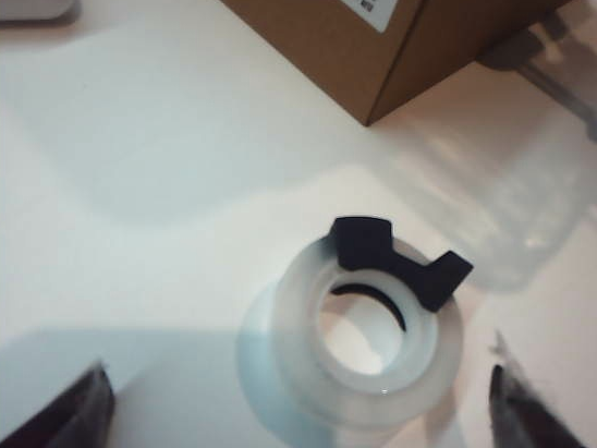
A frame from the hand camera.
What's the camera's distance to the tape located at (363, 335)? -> About 13.5 cm
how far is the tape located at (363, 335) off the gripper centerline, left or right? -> 1.4 cm to the right
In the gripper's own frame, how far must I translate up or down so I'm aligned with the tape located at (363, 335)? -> 2.1 cm down
